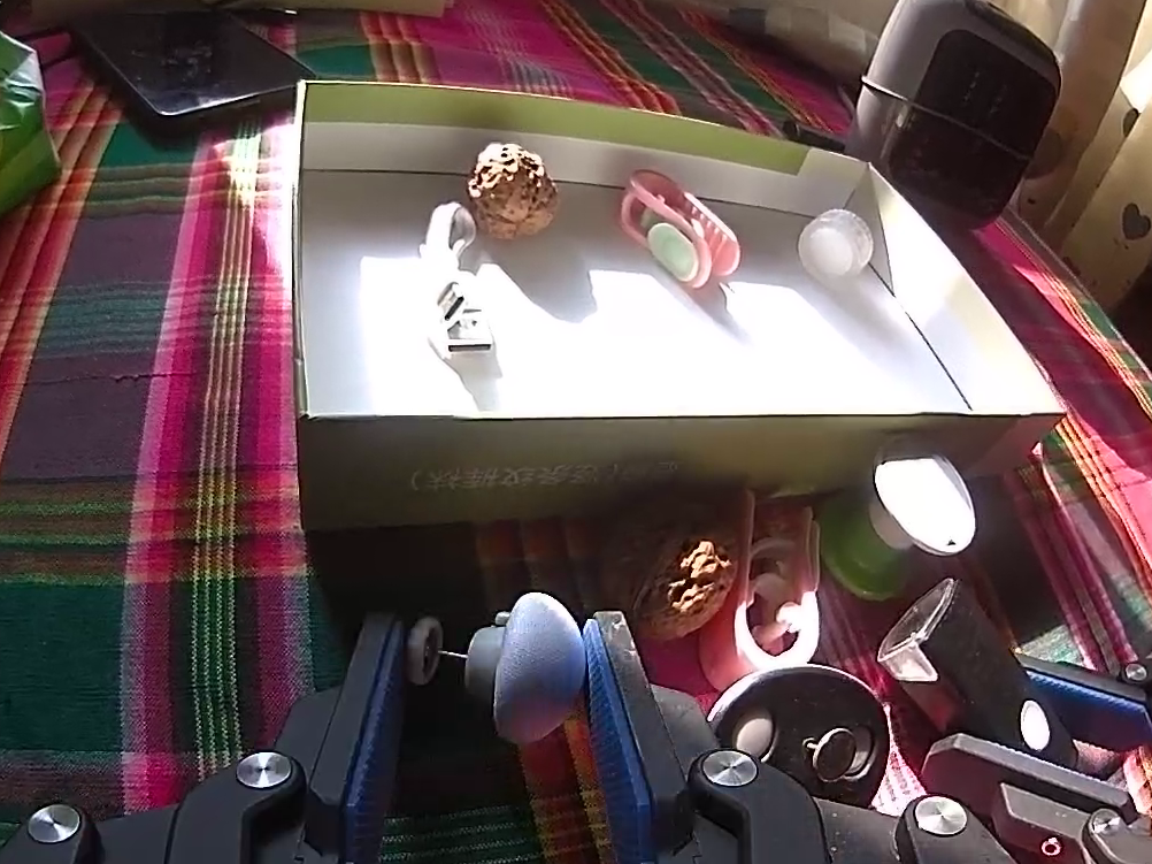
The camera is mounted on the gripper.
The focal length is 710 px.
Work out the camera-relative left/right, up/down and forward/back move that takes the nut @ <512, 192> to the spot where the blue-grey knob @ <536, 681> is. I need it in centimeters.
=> right by 0.1 / down by 11.4 / back by 9.5
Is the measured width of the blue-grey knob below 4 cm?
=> Yes
